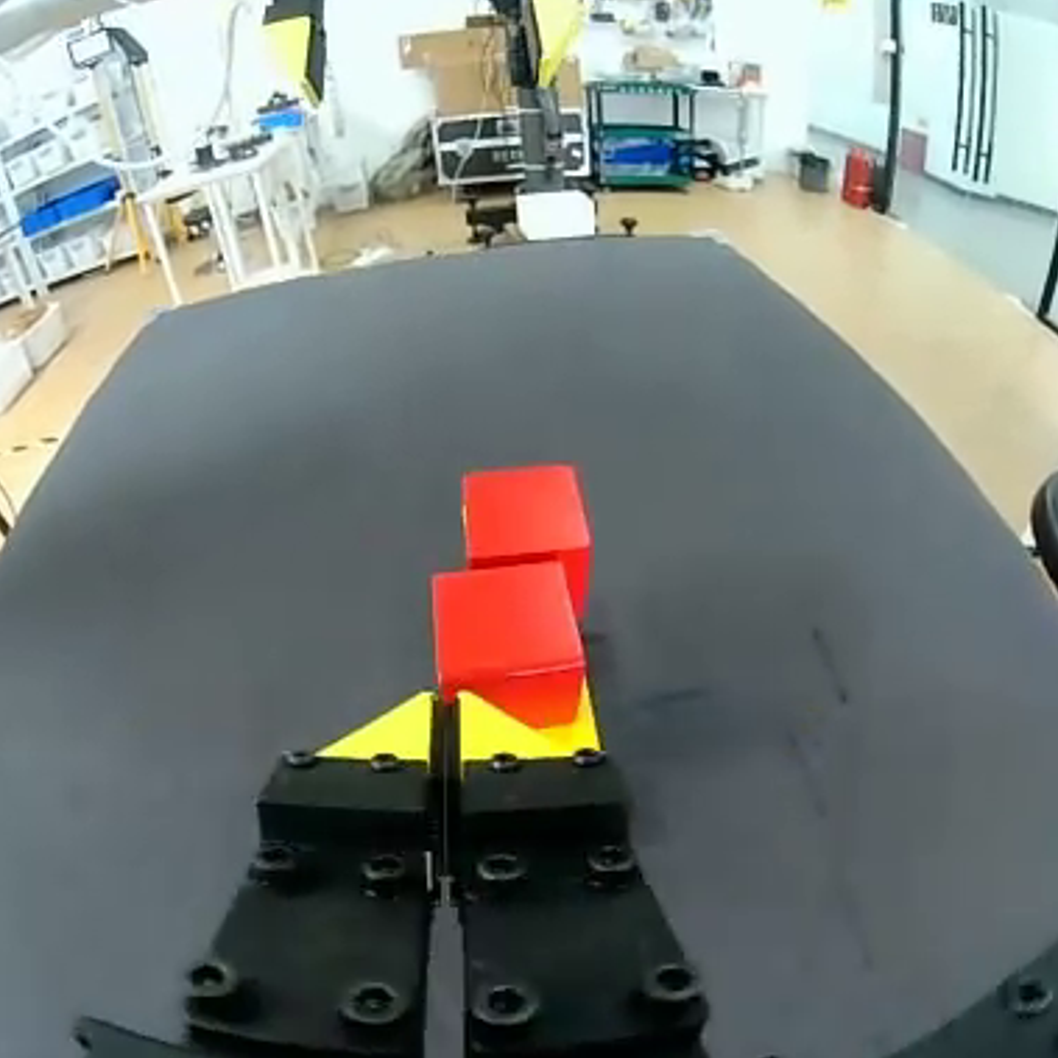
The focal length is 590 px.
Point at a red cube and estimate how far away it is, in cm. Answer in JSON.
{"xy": [501, 623], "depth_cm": 12.5}
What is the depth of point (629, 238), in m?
0.614
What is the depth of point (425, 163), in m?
3.602
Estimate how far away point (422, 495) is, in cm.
33.3
